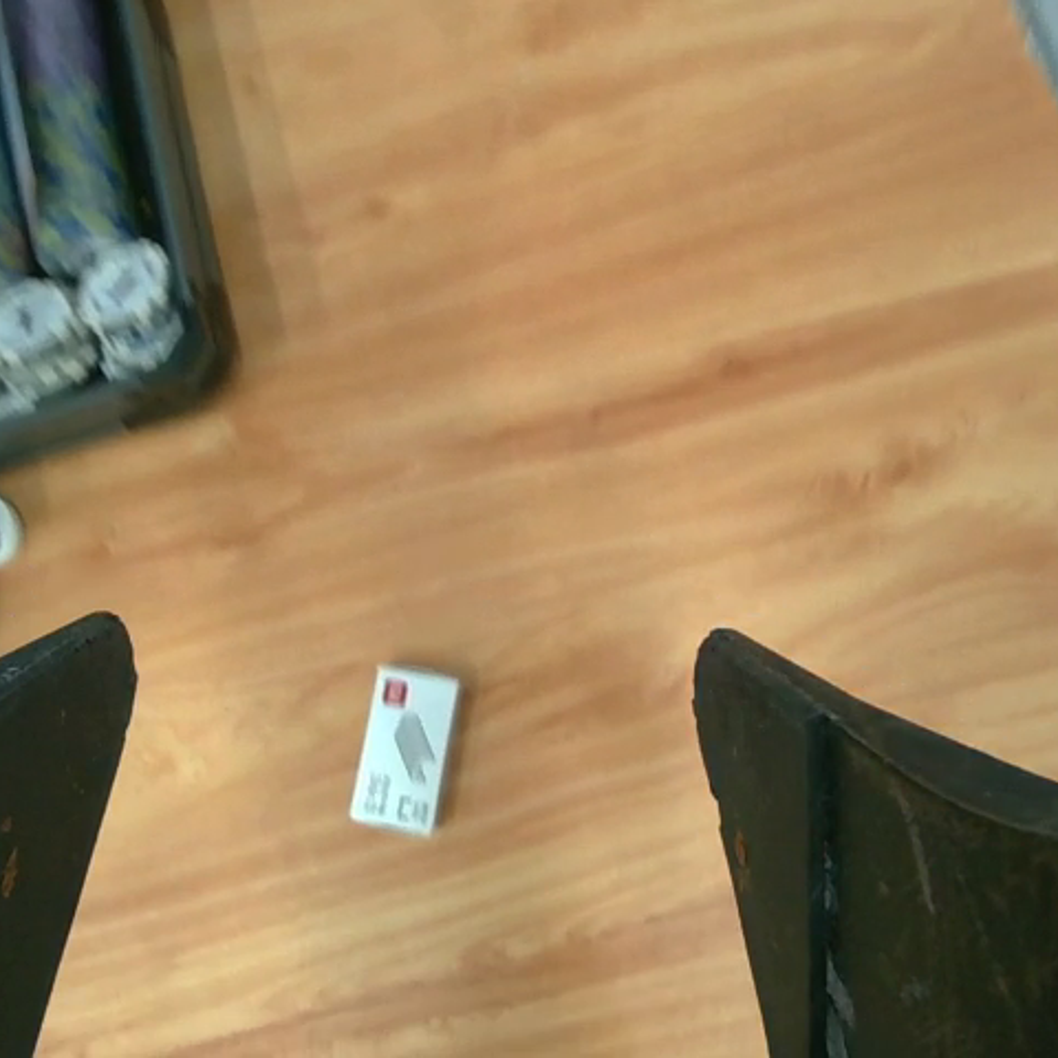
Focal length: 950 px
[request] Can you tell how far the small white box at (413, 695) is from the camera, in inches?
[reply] 13.3 in
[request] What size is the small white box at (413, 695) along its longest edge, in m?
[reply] 0.055 m
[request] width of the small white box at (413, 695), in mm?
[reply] 30 mm
